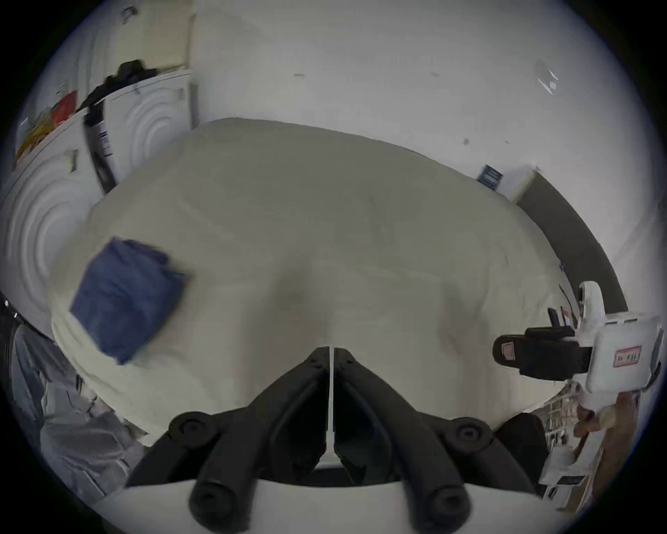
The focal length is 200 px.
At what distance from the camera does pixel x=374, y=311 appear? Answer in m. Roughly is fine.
approx. 0.27 metres
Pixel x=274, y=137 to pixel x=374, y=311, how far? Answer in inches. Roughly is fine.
approx. 27 inches
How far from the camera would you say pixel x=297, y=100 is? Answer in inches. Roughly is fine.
approx. 30 inches
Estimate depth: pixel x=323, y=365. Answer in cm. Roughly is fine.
approx. 9 centimetres
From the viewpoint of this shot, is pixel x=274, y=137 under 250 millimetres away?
no
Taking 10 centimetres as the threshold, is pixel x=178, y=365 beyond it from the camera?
yes
